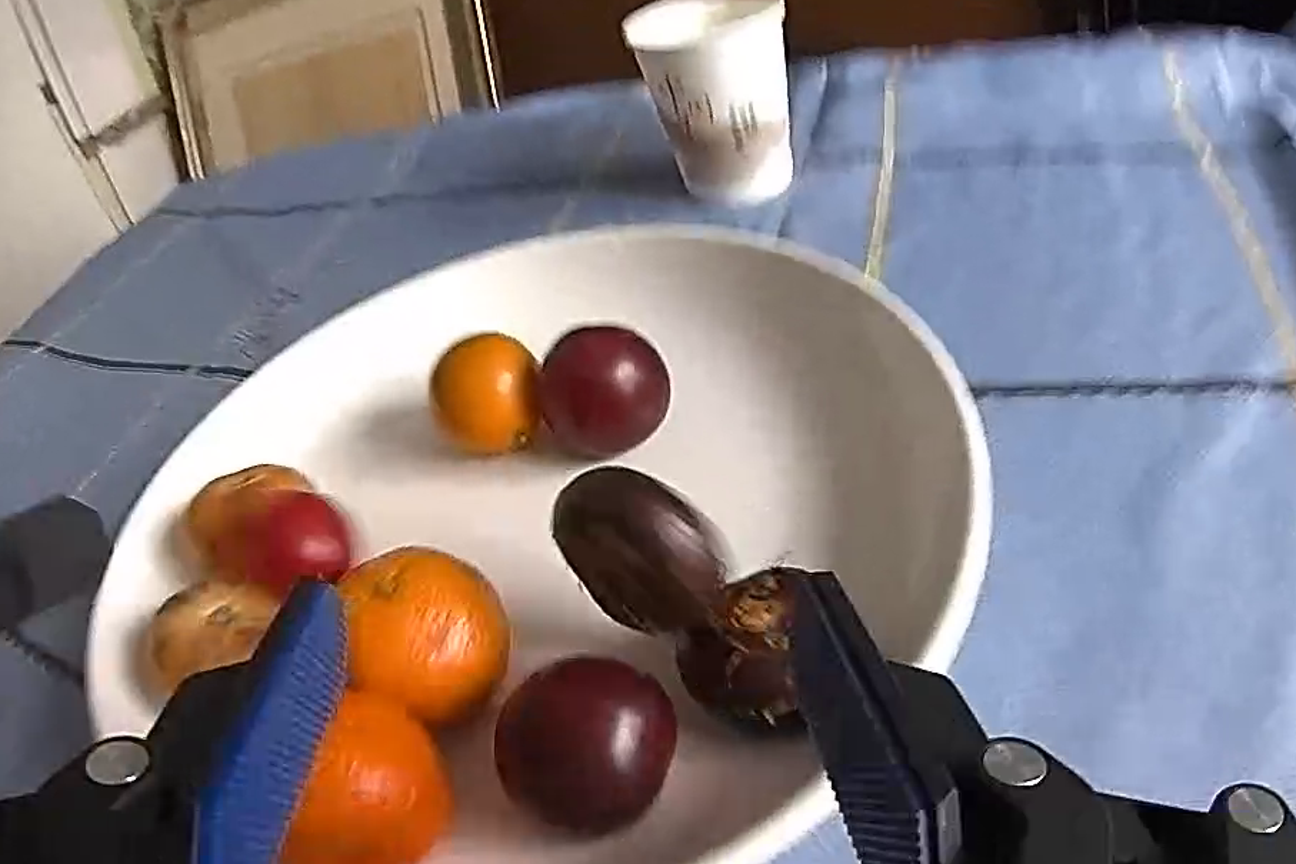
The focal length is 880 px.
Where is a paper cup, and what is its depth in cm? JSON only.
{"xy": [712, 47], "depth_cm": 34.8}
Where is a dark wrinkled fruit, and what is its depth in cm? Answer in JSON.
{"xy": [640, 550], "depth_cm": 17.4}
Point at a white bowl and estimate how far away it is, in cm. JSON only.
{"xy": [823, 427], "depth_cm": 25.0}
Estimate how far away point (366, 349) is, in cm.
32.6
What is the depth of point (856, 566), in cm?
20.9
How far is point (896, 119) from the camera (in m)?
0.41
